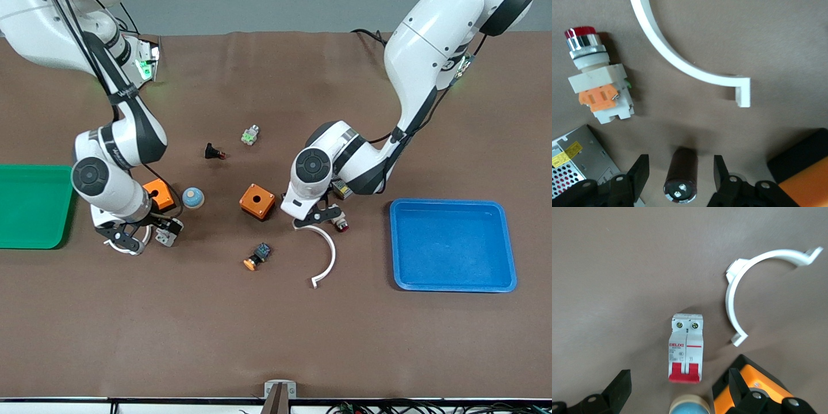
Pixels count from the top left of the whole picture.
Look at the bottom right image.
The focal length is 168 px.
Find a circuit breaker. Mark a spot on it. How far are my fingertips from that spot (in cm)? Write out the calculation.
Where the fingertips would meet: at (679, 371), depth ≈ 16.4 cm
Circuit breaker: at (686, 346), depth ≈ 17.2 cm
Ahead = object depth - fingertip depth = 17.2 - 16.4 = 0.8 cm
Right of the fingertips ≈ 0.6 cm
Down from the fingertips ≈ -2.3 cm
Straight-line distance = sqrt(ahead^2 + right^2 + down^2) = sqrt(0.8^2 + 0.6^2 + (-2.3)^2) = 2.5 cm
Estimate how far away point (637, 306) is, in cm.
22.8
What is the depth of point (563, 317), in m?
0.235
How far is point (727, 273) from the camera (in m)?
0.203
